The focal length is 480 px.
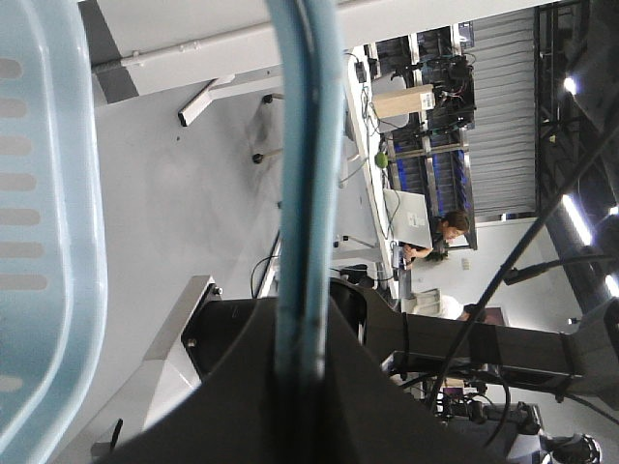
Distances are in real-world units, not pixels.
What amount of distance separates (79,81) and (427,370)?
36.6cm

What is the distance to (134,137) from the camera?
1636 millimetres

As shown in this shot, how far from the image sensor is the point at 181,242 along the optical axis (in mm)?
1865

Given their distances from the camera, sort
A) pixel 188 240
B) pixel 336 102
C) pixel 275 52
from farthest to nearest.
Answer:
1. pixel 188 240
2. pixel 275 52
3. pixel 336 102

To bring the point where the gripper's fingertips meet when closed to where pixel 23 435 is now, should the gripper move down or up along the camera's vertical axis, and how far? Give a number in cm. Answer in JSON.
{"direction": "down", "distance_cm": 7.0}

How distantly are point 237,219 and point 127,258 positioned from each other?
3.090 ft

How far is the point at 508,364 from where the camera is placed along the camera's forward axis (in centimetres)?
41.8

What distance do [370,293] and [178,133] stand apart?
1.610 m

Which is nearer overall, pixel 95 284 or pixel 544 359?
pixel 95 284

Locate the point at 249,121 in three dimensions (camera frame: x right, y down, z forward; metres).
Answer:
(-0.288, -0.518, 2.727)

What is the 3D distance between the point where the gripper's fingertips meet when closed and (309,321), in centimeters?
2.9

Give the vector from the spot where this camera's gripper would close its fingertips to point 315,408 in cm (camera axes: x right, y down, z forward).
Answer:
(0.2, 0.3, -4.0)

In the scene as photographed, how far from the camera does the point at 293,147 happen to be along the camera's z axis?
7.5cm

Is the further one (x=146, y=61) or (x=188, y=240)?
(x=188, y=240)

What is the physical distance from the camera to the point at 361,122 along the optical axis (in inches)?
76.97

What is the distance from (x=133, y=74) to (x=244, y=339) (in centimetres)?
153.5

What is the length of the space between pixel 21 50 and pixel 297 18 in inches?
7.83

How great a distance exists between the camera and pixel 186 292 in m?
0.514

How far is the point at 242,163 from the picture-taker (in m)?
2.565

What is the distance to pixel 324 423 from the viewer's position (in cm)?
7.2

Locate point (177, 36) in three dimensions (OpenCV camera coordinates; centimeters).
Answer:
(-34.9, -50.3, 137.3)

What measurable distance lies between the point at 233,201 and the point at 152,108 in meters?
0.746

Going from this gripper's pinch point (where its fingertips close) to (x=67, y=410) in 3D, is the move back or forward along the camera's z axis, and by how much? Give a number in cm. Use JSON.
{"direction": "forward", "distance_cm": 10.8}

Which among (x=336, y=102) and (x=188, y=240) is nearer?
(x=336, y=102)

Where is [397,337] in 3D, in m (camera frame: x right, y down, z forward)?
(0.090, 0.116, 0.439)

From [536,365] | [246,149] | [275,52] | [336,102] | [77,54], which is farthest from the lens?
[246,149]

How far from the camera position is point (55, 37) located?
0.728 feet
